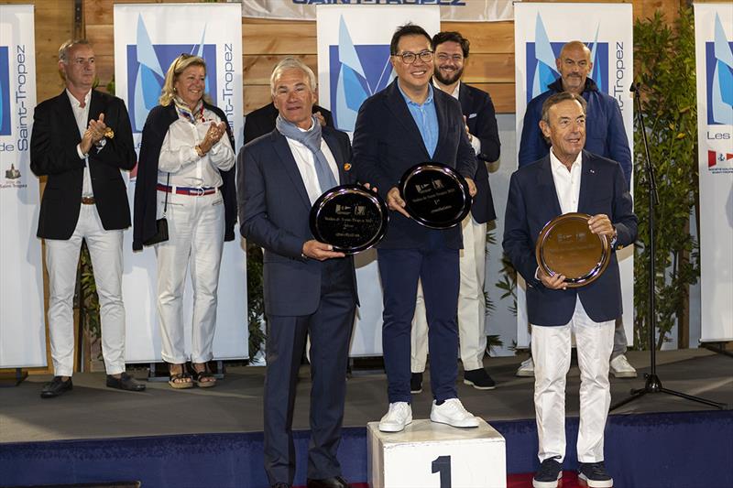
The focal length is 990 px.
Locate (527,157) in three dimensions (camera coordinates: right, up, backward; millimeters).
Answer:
(860, 461, -5273)

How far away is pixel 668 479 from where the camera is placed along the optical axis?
4410mm

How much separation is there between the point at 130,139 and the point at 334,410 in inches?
88.0

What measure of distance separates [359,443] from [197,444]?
0.70 m

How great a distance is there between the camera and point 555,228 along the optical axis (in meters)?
3.91

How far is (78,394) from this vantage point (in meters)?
5.33

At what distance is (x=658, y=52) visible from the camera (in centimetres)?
644

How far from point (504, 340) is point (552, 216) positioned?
2.68m

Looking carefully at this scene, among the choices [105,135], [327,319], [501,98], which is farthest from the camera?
[501,98]

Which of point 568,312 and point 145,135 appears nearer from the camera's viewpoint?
point 568,312

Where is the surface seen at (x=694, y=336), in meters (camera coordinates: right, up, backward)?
(2.24, -0.63, -6.74)

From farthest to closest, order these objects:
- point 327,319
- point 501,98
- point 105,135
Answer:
point 501,98 → point 105,135 → point 327,319

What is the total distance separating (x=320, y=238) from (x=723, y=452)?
2.15 metres

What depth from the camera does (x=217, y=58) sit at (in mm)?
5715

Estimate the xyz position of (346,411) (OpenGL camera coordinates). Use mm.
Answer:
(-96, -817, -4805)

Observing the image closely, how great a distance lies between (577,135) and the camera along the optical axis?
3934mm

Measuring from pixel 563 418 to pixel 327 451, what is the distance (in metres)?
0.98

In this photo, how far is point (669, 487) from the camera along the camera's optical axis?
440cm

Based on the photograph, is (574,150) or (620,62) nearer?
(574,150)

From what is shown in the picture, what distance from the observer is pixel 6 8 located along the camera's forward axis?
560 centimetres

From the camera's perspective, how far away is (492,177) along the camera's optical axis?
261 inches

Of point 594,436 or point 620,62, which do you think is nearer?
point 594,436

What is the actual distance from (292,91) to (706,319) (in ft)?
11.2
